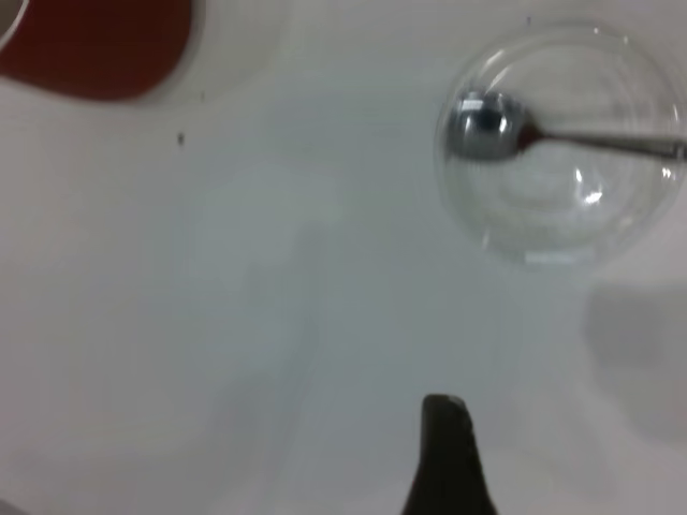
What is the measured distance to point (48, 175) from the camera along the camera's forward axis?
38.8 cm

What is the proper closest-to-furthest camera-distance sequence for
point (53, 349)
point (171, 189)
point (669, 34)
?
point (669, 34)
point (171, 189)
point (53, 349)

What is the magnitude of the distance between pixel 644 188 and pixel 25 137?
0.339 meters

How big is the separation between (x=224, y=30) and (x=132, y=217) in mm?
112

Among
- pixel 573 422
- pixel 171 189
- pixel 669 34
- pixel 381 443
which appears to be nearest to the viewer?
pixel 669 34

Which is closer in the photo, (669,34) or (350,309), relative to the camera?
(669,34)

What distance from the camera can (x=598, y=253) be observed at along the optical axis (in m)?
0.249

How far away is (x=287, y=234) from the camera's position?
1.026 feet

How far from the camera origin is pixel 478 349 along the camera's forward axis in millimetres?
273

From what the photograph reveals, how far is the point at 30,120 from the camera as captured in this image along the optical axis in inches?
15.38

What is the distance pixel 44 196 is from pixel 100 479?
171 millimetres

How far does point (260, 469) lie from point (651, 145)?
0.763 ft

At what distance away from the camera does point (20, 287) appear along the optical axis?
40.9 centimetres

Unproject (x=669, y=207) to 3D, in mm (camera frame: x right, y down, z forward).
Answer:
(119, -20, 236)

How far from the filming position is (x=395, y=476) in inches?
11.68

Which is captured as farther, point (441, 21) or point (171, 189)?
point (171, 189)

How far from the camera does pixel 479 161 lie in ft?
0.872

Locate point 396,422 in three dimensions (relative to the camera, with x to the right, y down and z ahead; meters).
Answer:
(0.026, 0.072, 0.294)

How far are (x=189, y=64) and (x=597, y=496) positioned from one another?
0.270 metres

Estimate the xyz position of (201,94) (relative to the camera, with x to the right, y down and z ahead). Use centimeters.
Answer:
(-6.9, -8.5, 33.0)

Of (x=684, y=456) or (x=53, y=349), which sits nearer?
(x=684, y=456)

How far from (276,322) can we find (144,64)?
0.136 meters

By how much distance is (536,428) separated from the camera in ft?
0.867
